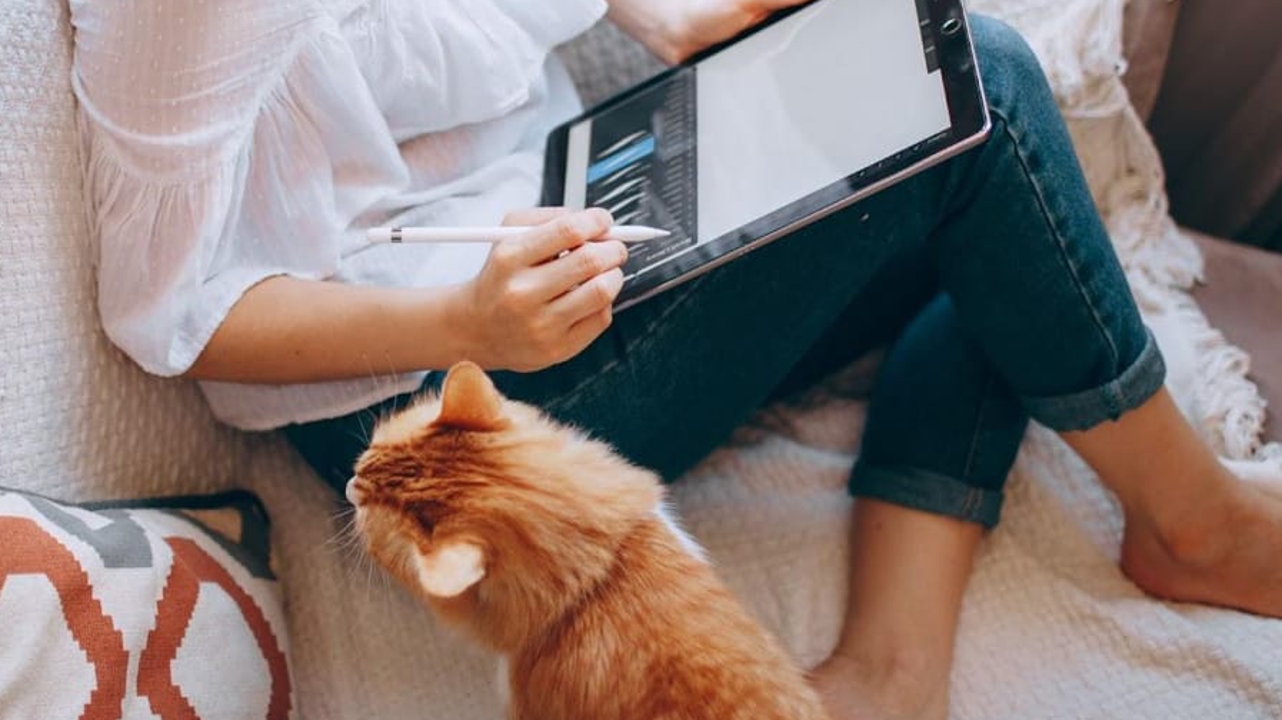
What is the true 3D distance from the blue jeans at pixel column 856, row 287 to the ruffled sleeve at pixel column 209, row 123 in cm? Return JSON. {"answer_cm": 40.3}
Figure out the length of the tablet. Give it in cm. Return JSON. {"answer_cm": 27.1}
